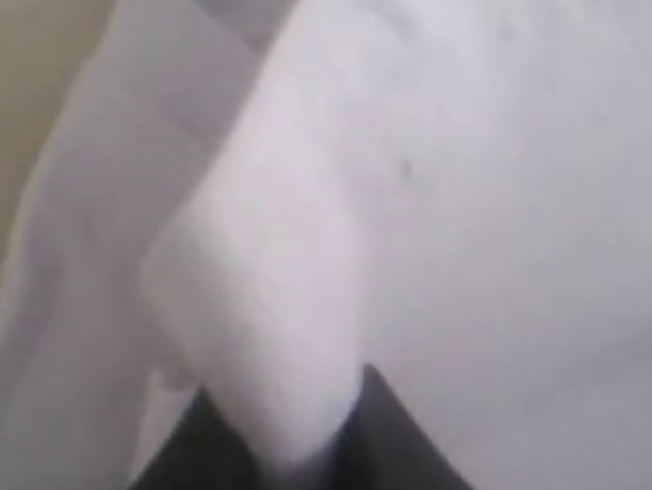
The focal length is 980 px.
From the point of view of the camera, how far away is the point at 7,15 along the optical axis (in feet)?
0.531

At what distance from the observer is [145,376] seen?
16.7 centimetres

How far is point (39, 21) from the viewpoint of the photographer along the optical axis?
0.536 ft

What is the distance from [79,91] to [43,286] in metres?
0.033

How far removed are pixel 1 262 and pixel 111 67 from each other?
1.47 inches

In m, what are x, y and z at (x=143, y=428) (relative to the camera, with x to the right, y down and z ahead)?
(-0.031, 0.031, 0.166)

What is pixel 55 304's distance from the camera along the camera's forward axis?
16.4cm

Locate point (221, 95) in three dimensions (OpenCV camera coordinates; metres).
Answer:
(-0.018, -0.026, 0.172)

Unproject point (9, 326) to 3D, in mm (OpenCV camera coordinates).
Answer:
(-52, 13, 161)

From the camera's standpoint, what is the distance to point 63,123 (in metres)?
0.164

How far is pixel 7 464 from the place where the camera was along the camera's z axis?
0.531ft

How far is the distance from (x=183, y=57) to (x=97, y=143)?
21 millimetres

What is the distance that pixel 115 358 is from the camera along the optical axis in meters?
0.166

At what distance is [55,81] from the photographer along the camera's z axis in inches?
6.46

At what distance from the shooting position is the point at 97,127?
16.5 cm
